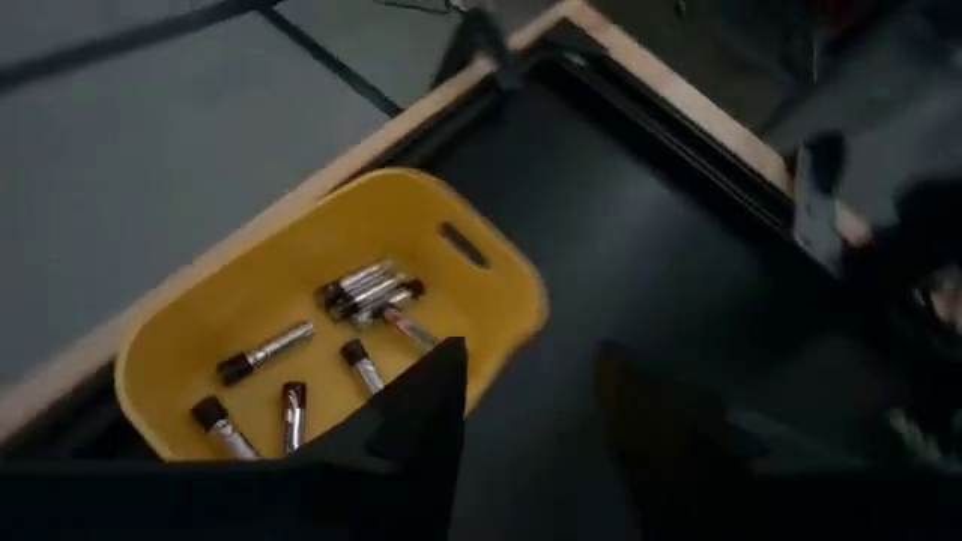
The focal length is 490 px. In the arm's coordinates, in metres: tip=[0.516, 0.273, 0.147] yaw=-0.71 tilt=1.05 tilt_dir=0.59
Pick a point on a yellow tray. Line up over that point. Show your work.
Yellow tray: at (179, 325)
Spot straight below the gripper: (371, 496)
Offset right in the picture ≈ -0.088 m
Offset up in the picture ≈ 0.041 m
Picture right, in the arm's axes = (cos(yaw), sin(yaw)) = (cos(-0.71), sin(-0.71)) = (0.758, -0.652)
Picture up, in the arm's axes = (-sin(yaw), cos(yaw)) = (0.652, 0.758)
Move = offset right × picture right + offset up × picture up = -0.088 × (0.758, -0.652) + 0.041 × (0.652, 0.758) = (-0.040, 0.088) m
Goal = tip + move = (0.516, 0.273) + (-0.040, 0.088) = (0.476, 0.361) m
Distance to move = √((-0.040)² + 0.088²) = 0.097 m
Lined up already (within 0.02 m)? 0.097 ≥ 0.02, so no
